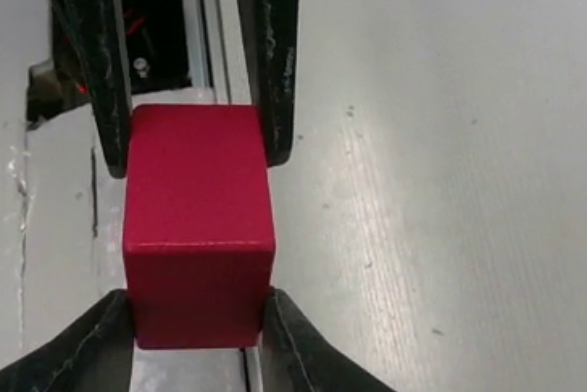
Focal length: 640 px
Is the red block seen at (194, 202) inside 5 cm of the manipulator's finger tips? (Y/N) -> Y
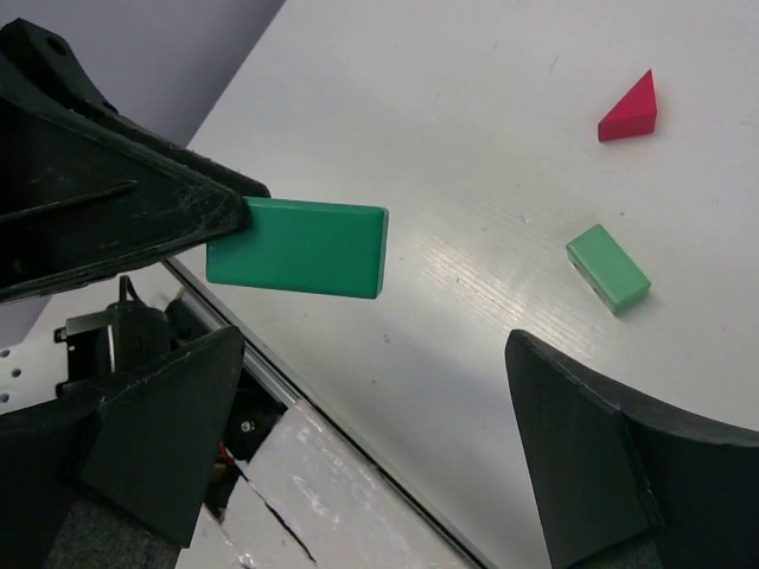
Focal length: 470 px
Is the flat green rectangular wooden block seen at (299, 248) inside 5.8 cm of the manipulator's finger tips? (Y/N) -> Y
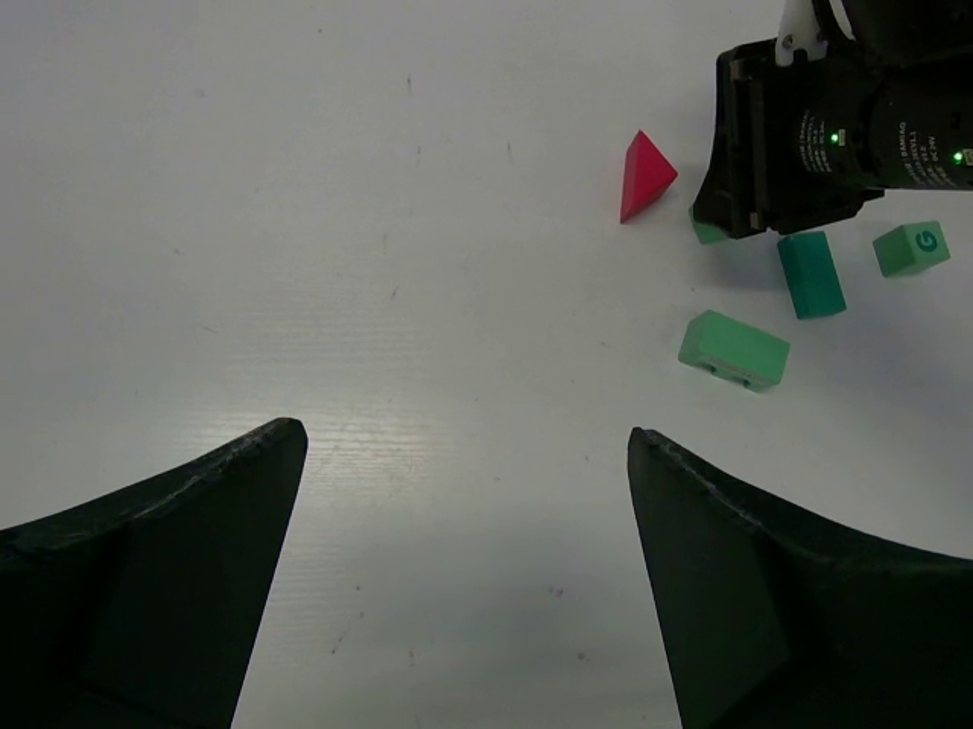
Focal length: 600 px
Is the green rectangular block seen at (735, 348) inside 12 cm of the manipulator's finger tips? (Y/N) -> N
